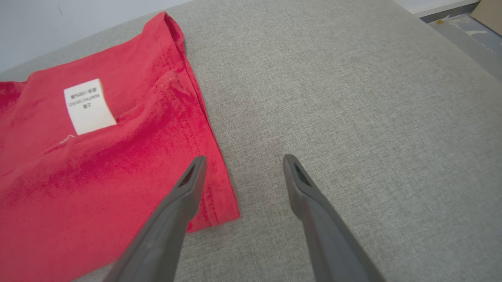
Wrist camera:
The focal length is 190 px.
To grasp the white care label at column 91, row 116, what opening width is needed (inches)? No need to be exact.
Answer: The width across the white care label at column 91, row 116 works out to 1in.
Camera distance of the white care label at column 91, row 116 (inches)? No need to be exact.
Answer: The white care label at column 91, row 116 appears at a camera distance of 5in.
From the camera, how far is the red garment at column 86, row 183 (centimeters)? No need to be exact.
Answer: The estimated depth of the red garment at column 86, row 183 from the camera is 14cm.
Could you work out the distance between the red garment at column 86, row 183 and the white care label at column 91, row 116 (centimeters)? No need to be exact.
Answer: The estimated distance from the white care label at column 91, row 116 to the red garment at column 86, row 183 is 5cm.
